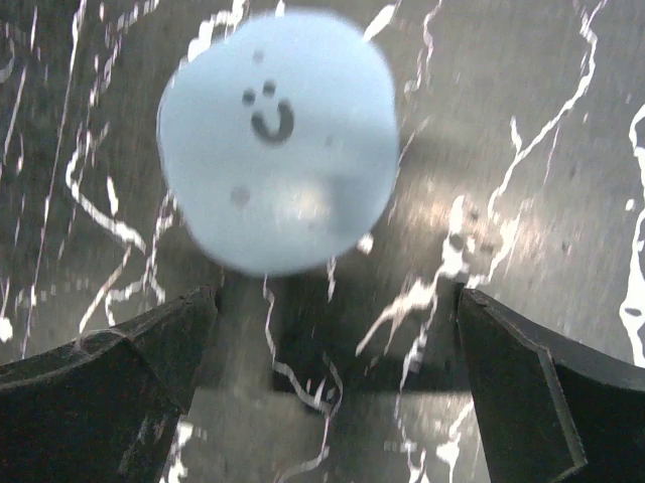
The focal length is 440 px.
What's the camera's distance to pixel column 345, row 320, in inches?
about 6.1 inches
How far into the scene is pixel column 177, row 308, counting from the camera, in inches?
about 4.9 inches
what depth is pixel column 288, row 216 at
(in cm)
about 15.4 centimetres
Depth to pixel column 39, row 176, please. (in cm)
about 16.2 centimetres
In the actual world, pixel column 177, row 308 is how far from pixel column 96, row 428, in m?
about 0.042 metres
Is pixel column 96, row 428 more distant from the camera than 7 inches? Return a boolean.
false
